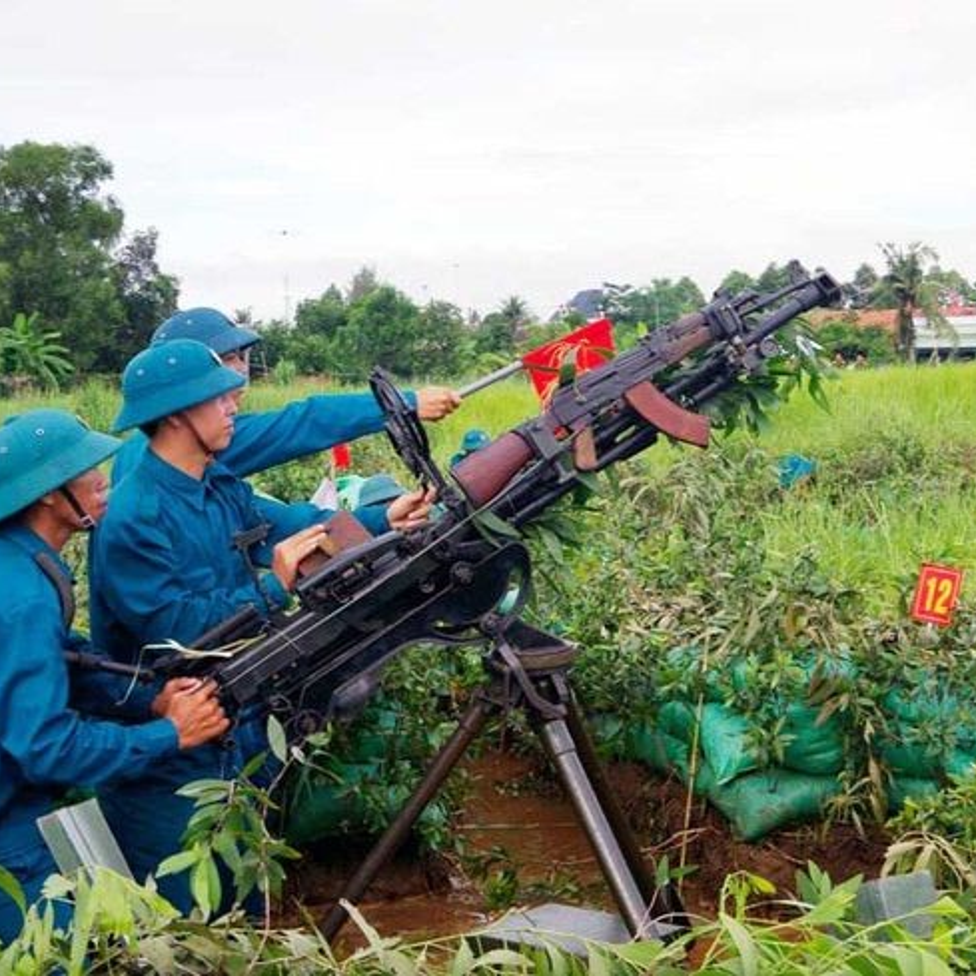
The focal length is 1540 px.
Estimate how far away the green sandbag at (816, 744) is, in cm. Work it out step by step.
Edges: (813, 709), (813, 775)
Real span ≈ 19.4 cm
Span in pixels = 775 − 709 = 66 px
Depth = focal length × real span ÷ span in pixels = 1540 × 19.4 ÷ 66 = 452.7 cm
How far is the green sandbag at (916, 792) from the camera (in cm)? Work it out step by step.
Edges: (888, 791), (939, 791)
Real span ≈ 14.5 cm
Span in pixels = 939 − 888 = 51 px
Depth = focal length × real span ÷ span in pixels = 1540 × 14.5 ÷ 51 = 437.8 cm
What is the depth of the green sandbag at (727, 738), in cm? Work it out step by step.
Edges: (714, 702), (732, 780)
Real span ≈ 23.7 cm
Span in pixels = √((732 − 714)² + (780 − 702)²) = 80 px
Depth = focal length × real span ÷ span in pixels = 1540 × 23.7 ÷ 80 = 456.2 cm
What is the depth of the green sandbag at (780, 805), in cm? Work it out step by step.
Edges: (722, 815), (833, 777)
Real span ≈ 34.5 cm
Span in pixels = √((833 − 722)² + (815 − 777)²) = 117 px
Depth = focal length × real span ÷ span in pixels = 1540 × 34.5 ÷ 117 = 454.1 cm
